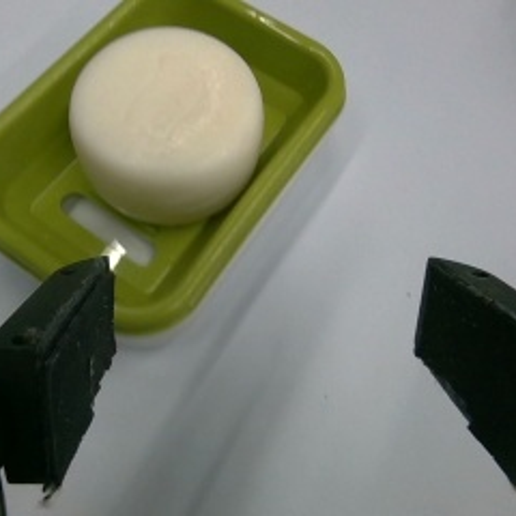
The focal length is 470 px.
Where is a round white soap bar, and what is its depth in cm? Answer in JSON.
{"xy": [166, 104], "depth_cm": 15.2}
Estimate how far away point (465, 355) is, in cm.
8.3
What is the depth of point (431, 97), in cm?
22.0
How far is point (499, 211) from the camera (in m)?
0.20
